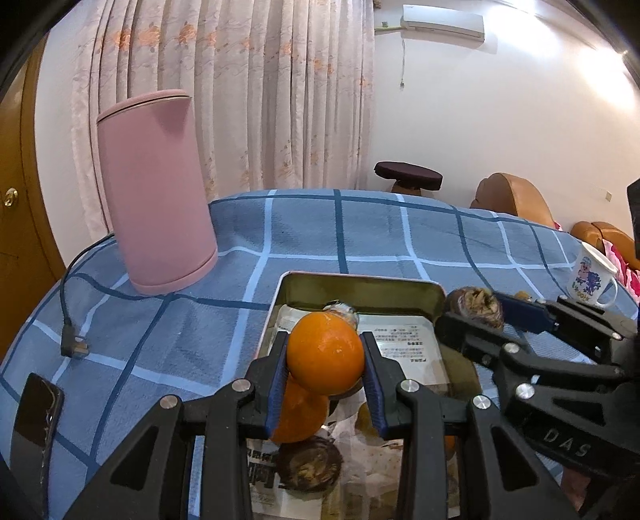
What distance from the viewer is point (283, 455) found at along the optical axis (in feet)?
0.378

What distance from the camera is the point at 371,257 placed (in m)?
0.334

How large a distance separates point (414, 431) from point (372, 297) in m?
0.178

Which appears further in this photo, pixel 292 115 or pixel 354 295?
pixel 292 115

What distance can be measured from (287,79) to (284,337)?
138.6cm

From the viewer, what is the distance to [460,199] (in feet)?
7.210

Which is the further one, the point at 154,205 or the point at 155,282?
the point at 155,282

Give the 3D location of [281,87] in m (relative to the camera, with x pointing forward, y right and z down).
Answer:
(1.005, -0.215, -0.993)

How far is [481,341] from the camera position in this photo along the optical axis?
9.6 cm

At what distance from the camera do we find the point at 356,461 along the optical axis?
0.128 meters

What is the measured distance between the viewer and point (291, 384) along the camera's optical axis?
0.387 feet

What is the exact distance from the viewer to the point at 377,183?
2464mm

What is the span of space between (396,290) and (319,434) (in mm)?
143

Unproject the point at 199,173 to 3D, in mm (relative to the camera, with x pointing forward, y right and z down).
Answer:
(254, -150, -125)

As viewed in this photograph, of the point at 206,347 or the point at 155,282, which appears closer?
the point at 206,347

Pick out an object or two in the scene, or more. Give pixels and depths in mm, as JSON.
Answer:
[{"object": "tin tray", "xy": [362, 285], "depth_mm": 224}, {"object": "blue checked tablecloth", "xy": [360, 232], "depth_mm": 354}]

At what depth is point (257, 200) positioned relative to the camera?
14.10 inches

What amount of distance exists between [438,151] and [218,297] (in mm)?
2564
